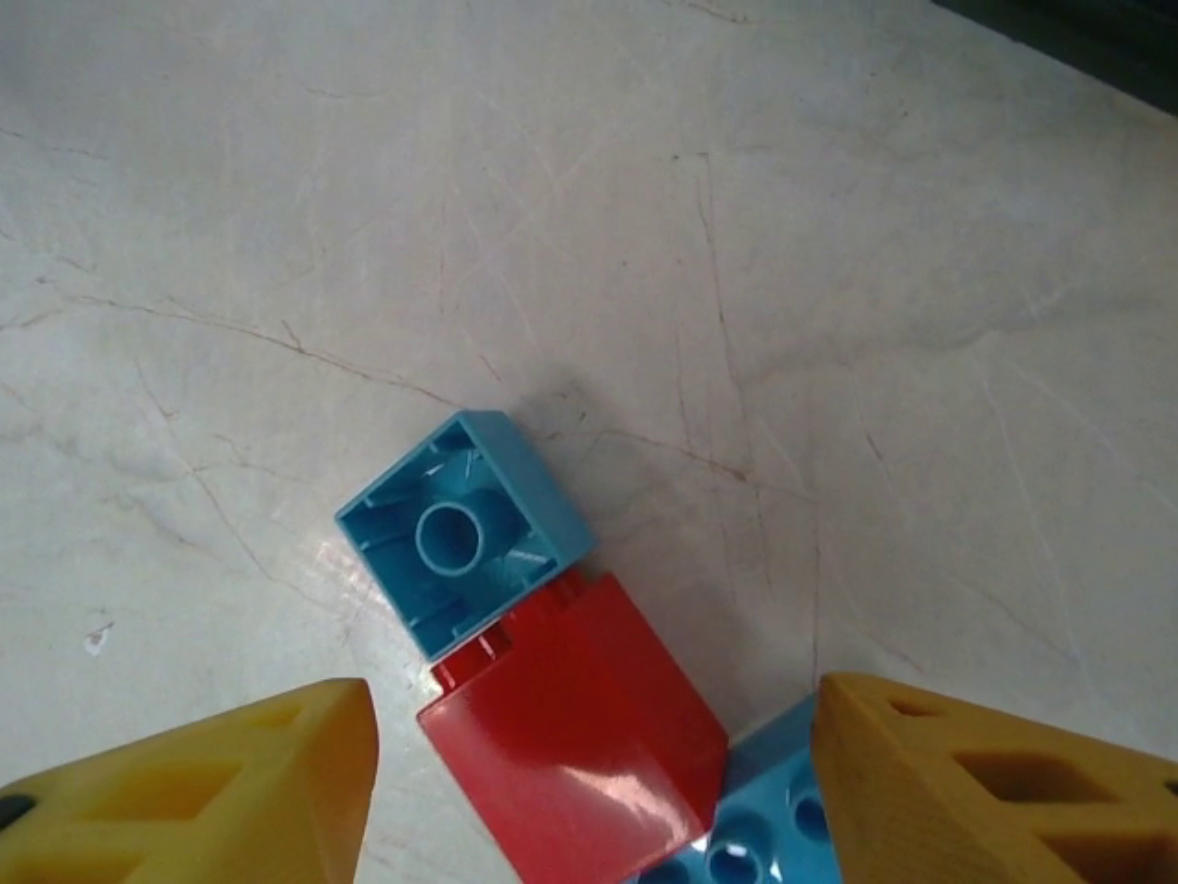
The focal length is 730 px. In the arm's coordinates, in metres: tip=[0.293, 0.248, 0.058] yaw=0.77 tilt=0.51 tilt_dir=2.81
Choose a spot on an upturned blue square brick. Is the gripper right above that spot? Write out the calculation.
Upturned blue square brick: pixel (464, 536)
Where the gripper would land: (618, 676)
Gap right in the image: about -0.031 m
Gap up in the image: about 0.019 m
Image right, in the arm's axes = (cos(yaw), sin(yaw)) = (cos(0.77), sin(0.77)) = (0.718, 0.696)
Image up, in the arm's axes = (-sin(yaw), cos(yaw)) = (-0.696, 0.718)
Move = gap right * image right + gap up * image up = -0.031 * (0.718, 0.696) + 0.019 * (-0.696, 0.718) = (-0.035, -0.008) m
New position = tip + move = (0.293, 0.248) + (-0.035, -0.008) = (0.258, 0.240) m
Length of the move = sqrt((-0.035)^2 + (-0.008)^2) = 0.036 m
Lined up (within 0.02 m)? 0.036 >= 0.02, so no
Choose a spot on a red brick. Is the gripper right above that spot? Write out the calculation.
Red brick: pixel (575, 726)
Where the gripper would land: (618, 676)
Gap right in the image: about -0.007 m
Gap up in the image: about -0.007 m
Image right, in the arm's axes = (cos(yaw), sin(yaw)) = (cos(0.77), sin(0.77)) = (0.718, 0.696)
Image up, in the arm's axes = (-sin(yaw), cos(yaw)) = (-0.696, 0.718)
Move = gap right * image right + gap up * image up = -0.007 * (0.718, 0.696) + (-0.007) * (-0.696, 0.718) = (0.000, -0.010) m
New position = tip + move = (0.293, 0.248) + (0.000, -0.010) = (0.293, 0.238) m
Length of the move = sqrt(0.000^2 + (-0.010)^2) = 0.010 m
Lined up (within 0.02 m)? 0.010 < 0.02, so yes
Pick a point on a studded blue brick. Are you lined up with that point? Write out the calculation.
Studded blue brick: pixel (773, 838)
Where the gripper would land: (618, 676)
Gap right in the image: about 0.022 m
Gap up in the image: about -0.027 m
Image right, in the arm's axes = (cos(yaw), sin(yaw)) = (cos(0.77), sin(0.77)) = (0.718, 0.696)
Image up, in the arm's axes = (-sin(yaw), cos(yaw)) = (-0.696, 0.718)
Move = gap right * image right + gap up * image up = 0.022 * (0.718, 0.696) + (-0.027) * (-0.696, 0.718) = (0.035, -0.004) m
New position = tip + move = (0.293, 0.248) + (0.035, -0.004) = (0.328, 0.244) m
Length of the move = sqrt(0.035^2 + (-0.004)^2) = 0.035 m
Lined up (within 0.02 m)? 0.035 >= 0.02, so no
